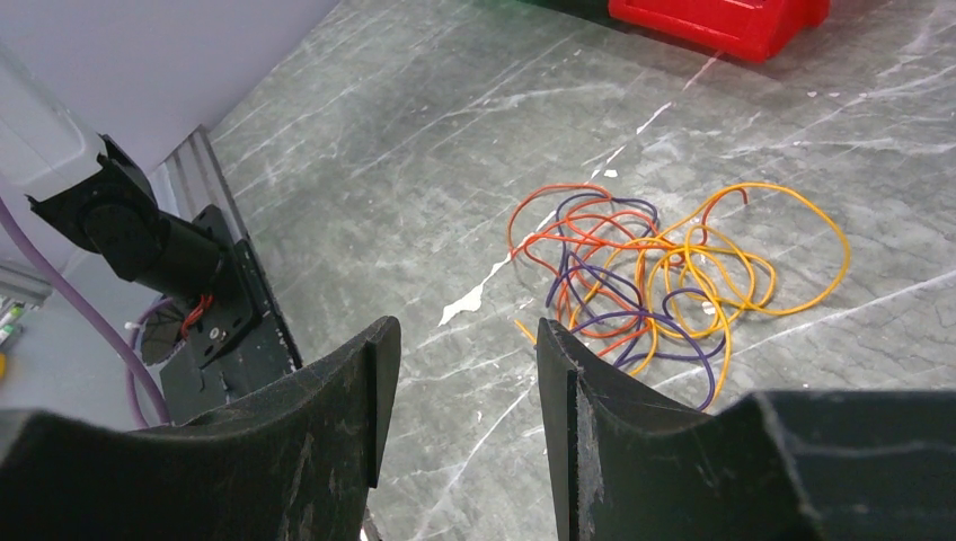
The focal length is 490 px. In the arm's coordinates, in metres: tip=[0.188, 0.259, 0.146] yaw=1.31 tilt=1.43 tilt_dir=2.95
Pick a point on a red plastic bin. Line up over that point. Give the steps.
Red plastic bin: pixel (745, 27)
Spot straight below the gripper: (591, 426)
Offset right in the image ≈ 0.126 m
Offset up in the image ≈ 0.202 m
Image right, in the arm's axes = (cos(yaw), sin(yaw)) = (cos(1.31), sin(1.31)) = (0.258, 0.966)
Image up, in the arm's axes = (-sin(yaw), cos(yaw)) = (-0.966, 0.258)
Move = offset right * image right + offset up * image up = 0.126 * (0.258, 0.966) + 0.202 * (-0.966, 0.258) = (-0.163, 0.174) m
New position = tip + move = (0.188, 0.259) + (-0.163, 0.174) = (0.025, 0.433) m
Distance to move = sqrt((-0.163)^2 + 0.174^2) = 0.238 m
Lined up to begin with (within 0.02 m)? 0.238 >= 0.02, so no
